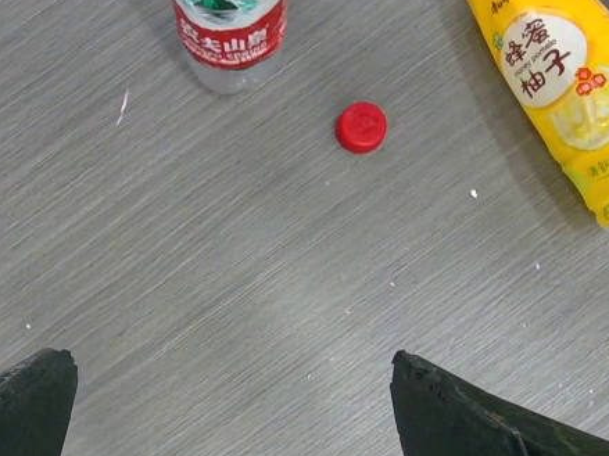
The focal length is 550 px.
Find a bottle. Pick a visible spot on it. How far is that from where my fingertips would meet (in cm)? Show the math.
Where the fingertips would meet: at (231, 363), depth ~ 14.9 cm
Bottle: at (232, 3), depth ~ 25.1 cm
Forward = object depth - fingertip depth = 25.1 - 14.9 = 10.2 cm
Right of the fingertips ~ -0.2 cm
Down from the fingertips ~ -15.4 cm
Straight-line distance = sqrt(forward**2 + right**2 + down**2) = sqrt(10.2**2 + (-0.2)**2 + (-15.4)**2) = 18.5 cm
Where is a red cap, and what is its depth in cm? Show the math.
Position in the image: (361, 128)
Edges: (351, 149), (373, 105)
Apparent size = sqrt((373 - 351)**2 + (149 - 105)**2) = 49 px
True size ~ 3.2 cm
Depth = focal length * true size / apparent size = 550 * 3.2 / 49 = 35.9 cm
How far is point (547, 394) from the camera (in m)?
0.343
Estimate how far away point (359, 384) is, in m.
0.347
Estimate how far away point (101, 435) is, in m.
0.351
